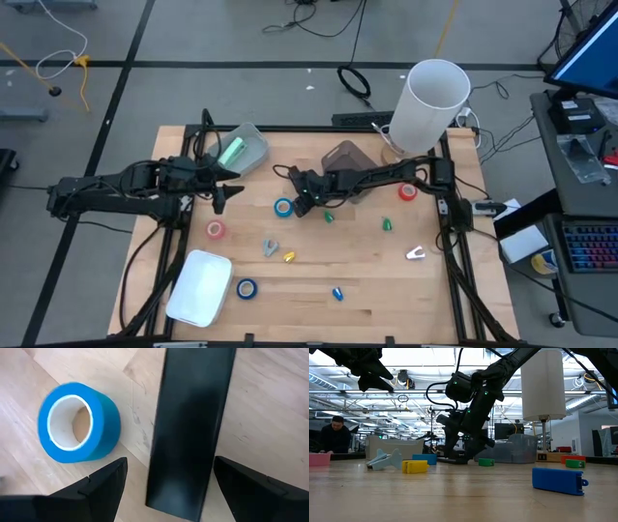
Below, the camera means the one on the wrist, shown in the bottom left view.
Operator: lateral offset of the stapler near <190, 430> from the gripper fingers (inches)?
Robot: Best guess: 0.4 in right.
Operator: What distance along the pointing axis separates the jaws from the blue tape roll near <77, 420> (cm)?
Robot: Roughly 3.4 cm ahead of the tips.
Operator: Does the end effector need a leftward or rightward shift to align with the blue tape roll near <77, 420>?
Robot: From what I can see, left.
